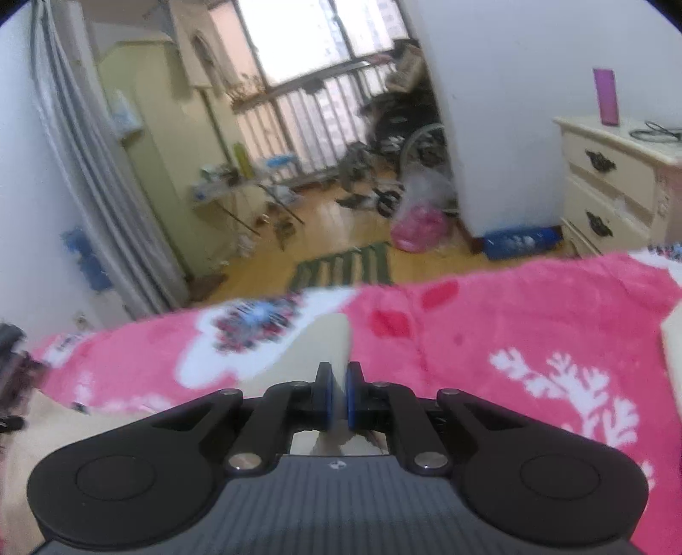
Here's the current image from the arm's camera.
larger camera distance the point at (246, 223) or the point at (313, 241): the point at (246, 223)
depth at the point at (267, 349): 31.6 centimetres
the point at (486, 167) camera depth: 94.7 centimetres
the point at (231, 131) or the point at (423, 301) nearer camera: the point at (423, 301)
